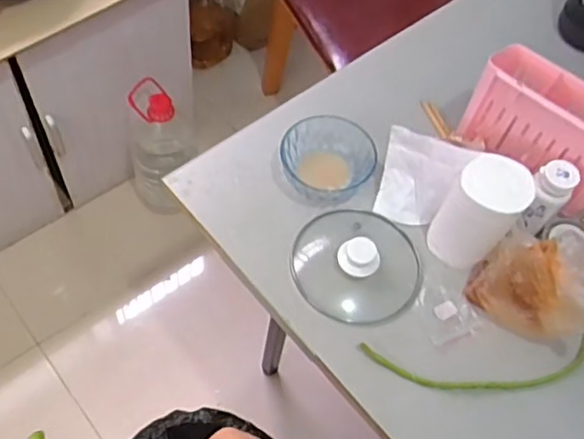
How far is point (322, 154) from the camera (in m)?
0.801
